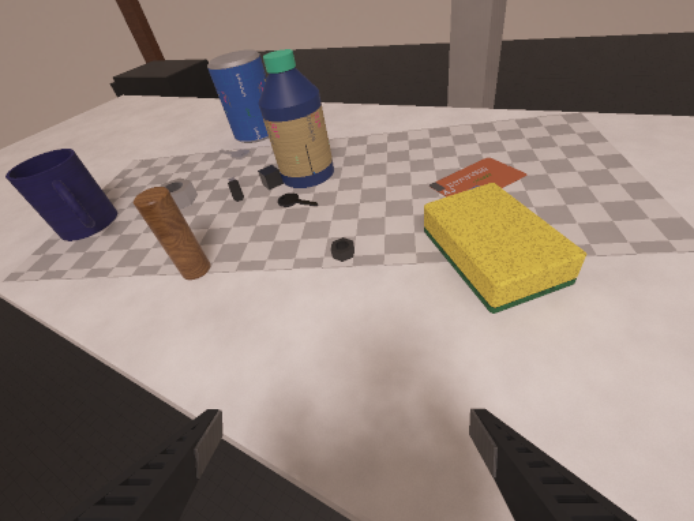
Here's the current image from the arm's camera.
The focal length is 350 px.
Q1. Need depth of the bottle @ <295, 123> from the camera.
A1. Roughly 36.3 centimetres from the viewpoint.

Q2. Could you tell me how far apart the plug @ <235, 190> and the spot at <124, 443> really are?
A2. Approximately 123.4 centimetres.

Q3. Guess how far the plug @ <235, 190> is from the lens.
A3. The depth is 41.5 centimetres.

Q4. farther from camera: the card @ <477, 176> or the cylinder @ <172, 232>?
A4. My answer is the card.

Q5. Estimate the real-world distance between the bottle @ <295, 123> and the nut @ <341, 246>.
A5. Around 14.3 centimetres.

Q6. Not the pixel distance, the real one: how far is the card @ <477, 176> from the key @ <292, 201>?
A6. About 20.1 centimetres apart.

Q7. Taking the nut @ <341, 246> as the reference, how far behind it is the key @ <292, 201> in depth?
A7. The key @ <292, 201> sits 7.1 centimetres further back.

